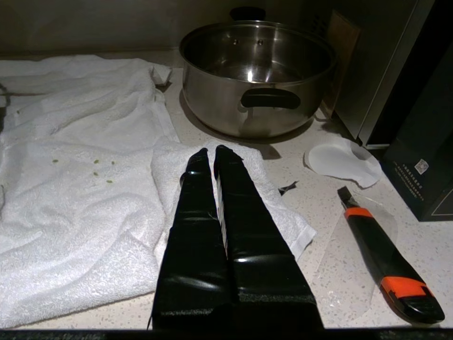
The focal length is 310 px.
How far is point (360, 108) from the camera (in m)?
0.454
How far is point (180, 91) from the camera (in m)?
0.621
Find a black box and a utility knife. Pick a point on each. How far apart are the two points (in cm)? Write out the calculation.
Black box: at (446, 141), depth ≈ 36.2 cm
Utility knife: at (389, 264), depth ≈ 33.1 cm
Offset across the image ≈ 16.4 cm
Depth offset = 36.2 − 33.1 = 3.1 cm
Straight-line distance = √(offset across the image² + depth offset²) = √(16.4² + 3.1²) = 16.7 cm
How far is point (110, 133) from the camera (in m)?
0.511
